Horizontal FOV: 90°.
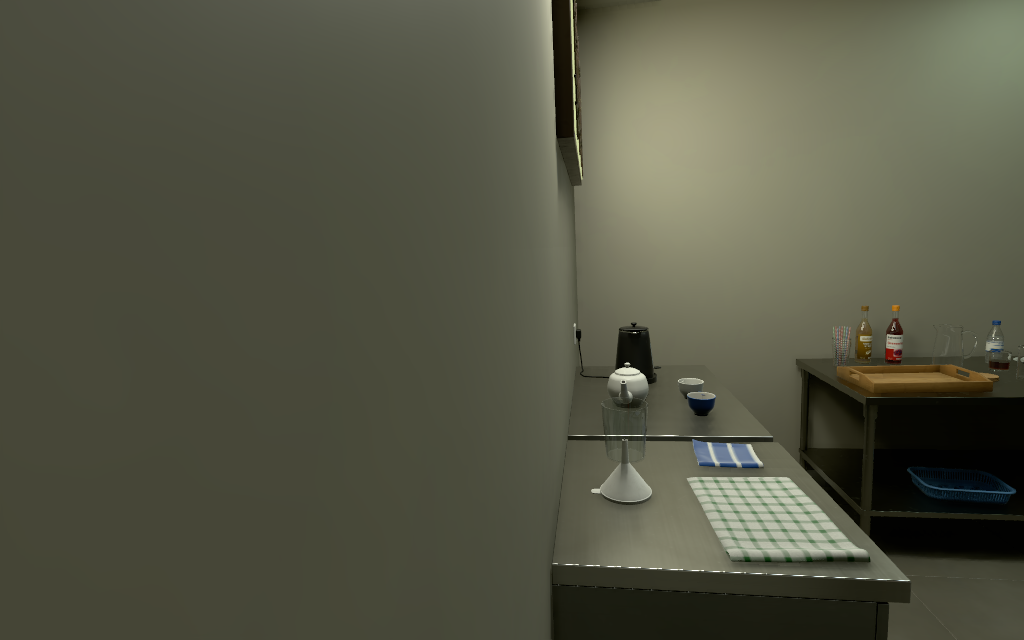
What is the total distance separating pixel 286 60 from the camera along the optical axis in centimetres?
15.1

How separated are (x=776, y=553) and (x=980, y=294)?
274.1 centimetres

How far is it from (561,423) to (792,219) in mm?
2172

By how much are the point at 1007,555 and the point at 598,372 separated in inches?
77.03

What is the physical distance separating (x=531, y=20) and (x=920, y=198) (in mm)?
2782

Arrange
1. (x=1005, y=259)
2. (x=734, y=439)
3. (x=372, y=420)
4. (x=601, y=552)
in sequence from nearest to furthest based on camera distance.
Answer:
(x=372, y=420), (x=601, y=552), (x=734, y=439), (x=1005, y=259)

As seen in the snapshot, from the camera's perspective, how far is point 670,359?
2982 mm

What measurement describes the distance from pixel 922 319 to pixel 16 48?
351.0 cm

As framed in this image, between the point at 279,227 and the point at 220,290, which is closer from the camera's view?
the point at 220,290

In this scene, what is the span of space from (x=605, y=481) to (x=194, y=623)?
45.03 inches

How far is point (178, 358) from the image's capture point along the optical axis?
0.109 metres

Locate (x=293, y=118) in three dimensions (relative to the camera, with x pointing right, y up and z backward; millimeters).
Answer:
(-66, 60, -154)

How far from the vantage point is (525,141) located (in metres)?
0.722

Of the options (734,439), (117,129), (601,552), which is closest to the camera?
(117,129)

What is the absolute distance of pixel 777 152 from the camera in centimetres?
274.4

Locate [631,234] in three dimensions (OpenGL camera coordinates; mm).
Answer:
(678, 485, -2917)

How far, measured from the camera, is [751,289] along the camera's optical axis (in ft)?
9.387

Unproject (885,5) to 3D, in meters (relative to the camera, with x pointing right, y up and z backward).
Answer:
(1.873, 1.577, -2.576)

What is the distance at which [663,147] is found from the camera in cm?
282.6

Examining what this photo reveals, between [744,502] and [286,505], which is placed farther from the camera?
[744,502]

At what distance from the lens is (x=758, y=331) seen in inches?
113.66

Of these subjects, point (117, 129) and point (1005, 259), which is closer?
point (117, 129)

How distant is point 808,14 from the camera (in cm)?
263.2
